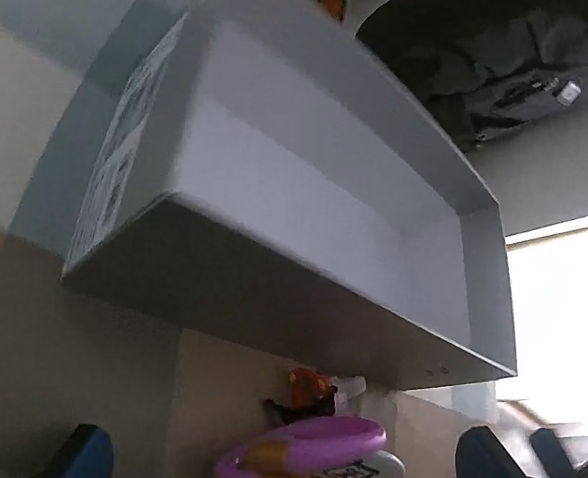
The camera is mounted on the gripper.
[request] If I'm looking through this camera, how far away is the surface at (x=448, y=425)? Answer in inches. No need to be exact.
[reply] Looks like 10 inches.
[request] Camera-to-surface at (x=154, y=107) range? Answer in inches. No need to be exact.
[reply] Approximately 4 inches.
[request] By what amount is the surface at (x=215, y=398) deeper than the surface at (x=51, y=270)? Answer in inches. No need to be exact.
[reply] Depth difference is 1 inch.
